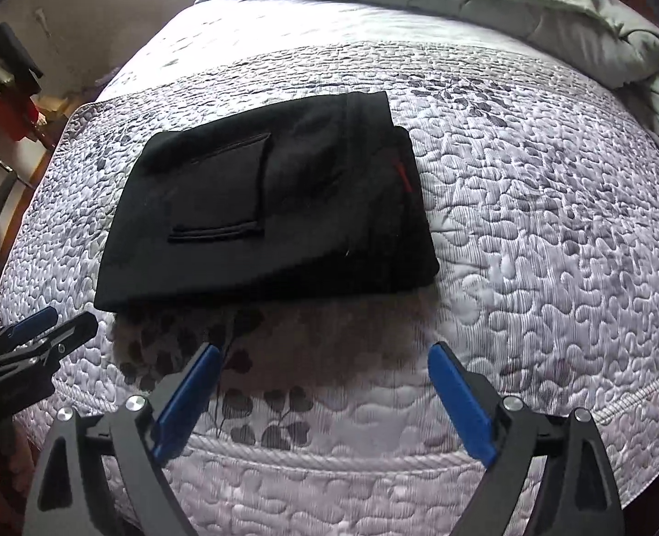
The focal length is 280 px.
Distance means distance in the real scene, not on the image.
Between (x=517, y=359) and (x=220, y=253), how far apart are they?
254mm

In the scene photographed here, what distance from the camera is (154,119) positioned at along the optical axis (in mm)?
385

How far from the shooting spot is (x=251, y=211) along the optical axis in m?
0.209

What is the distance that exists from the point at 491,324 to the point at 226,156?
270 mm

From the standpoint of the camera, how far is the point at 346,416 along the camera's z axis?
19.3cm

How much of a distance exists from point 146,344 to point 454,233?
305 millimetres

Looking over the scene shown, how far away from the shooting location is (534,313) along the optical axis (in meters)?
0.193

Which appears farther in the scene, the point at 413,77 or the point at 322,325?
the point at 413,77

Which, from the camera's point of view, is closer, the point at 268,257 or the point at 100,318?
the point at 268,257

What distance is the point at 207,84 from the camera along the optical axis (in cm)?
42.5

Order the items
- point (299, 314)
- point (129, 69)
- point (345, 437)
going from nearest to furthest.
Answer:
point (345, 437)
point (299, 314)
point (129, 69)

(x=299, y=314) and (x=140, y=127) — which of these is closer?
(x=299, y=314)

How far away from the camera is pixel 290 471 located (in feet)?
0.585

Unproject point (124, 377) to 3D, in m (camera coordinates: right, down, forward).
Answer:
(-0.208, 0.111, 0.214)

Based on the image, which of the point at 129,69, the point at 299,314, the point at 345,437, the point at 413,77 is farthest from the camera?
the point at 129,69

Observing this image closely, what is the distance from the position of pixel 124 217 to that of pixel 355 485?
33.0 centimetres

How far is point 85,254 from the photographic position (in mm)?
273

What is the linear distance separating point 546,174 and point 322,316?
29.8cm

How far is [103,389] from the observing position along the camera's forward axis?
0.210m

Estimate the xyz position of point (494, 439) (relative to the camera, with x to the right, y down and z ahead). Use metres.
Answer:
(0.050, 0.051, 0.063)

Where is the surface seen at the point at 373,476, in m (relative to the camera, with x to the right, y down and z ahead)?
(0.035, 0.159, 0.172)

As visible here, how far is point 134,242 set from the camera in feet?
0.731

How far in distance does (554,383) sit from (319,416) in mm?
207
